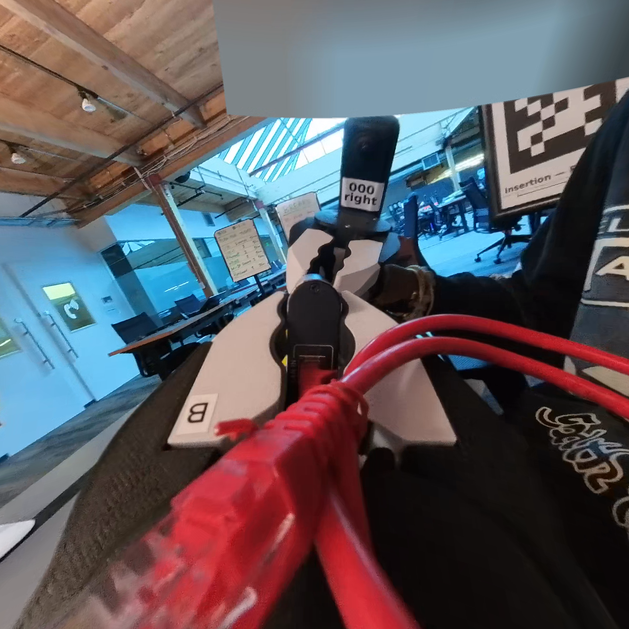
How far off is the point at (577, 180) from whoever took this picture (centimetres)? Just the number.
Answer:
24.1
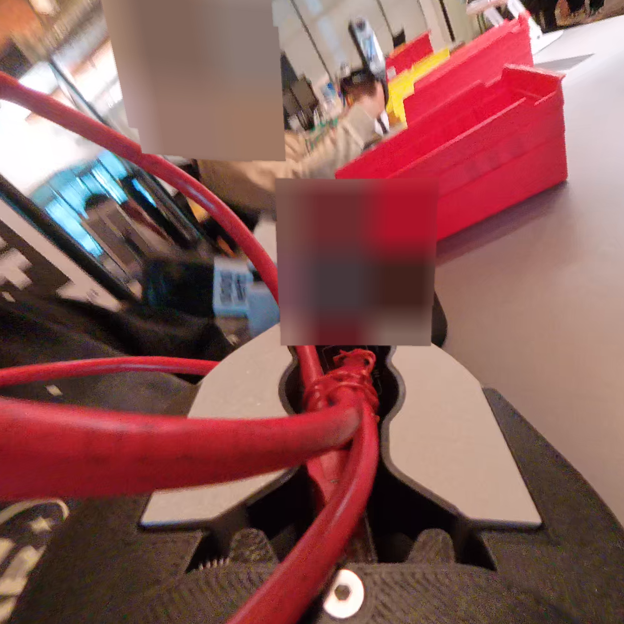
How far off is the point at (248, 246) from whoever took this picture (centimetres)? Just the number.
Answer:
12.2
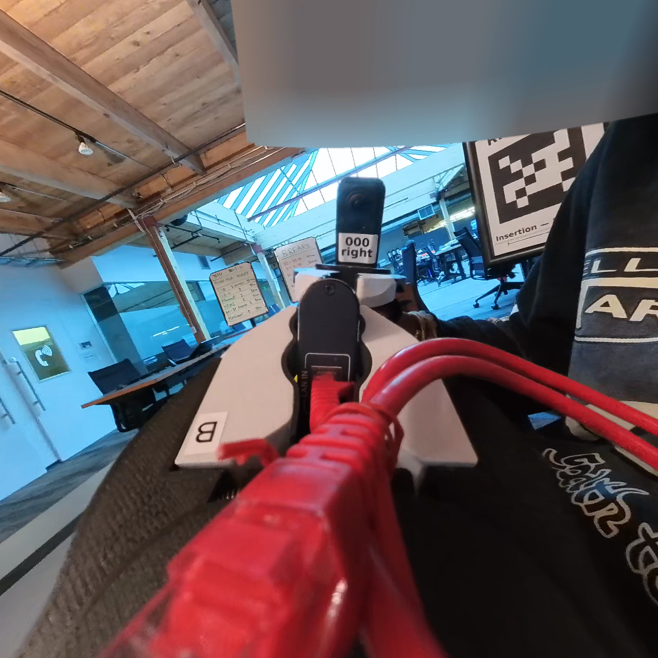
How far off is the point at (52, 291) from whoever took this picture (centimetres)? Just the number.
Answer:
454.3
